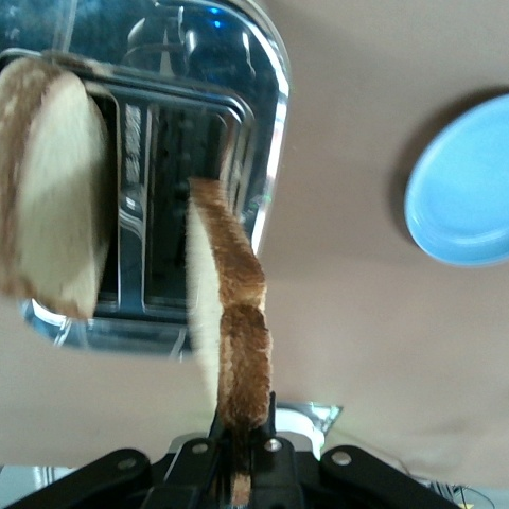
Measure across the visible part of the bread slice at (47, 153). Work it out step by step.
Physical size ≈ 9.7 cm
Opposite edges: (15, 296), (67, 71)
Size in pixels = √((67 - 15)² + (296 - 71)²) = 231 px
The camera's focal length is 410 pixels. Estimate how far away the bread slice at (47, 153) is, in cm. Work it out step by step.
Depth = focal length · physical size / size in pixels = 410 · 9.7 / 231 = 17.2 cm
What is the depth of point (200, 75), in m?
0.189
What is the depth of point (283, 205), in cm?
44.4
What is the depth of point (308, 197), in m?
0.441
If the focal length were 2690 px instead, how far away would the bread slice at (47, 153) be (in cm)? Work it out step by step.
Depth = focal length · physical size / size in pixels = 2690 · 9.7 / 231 = 113.0 cm
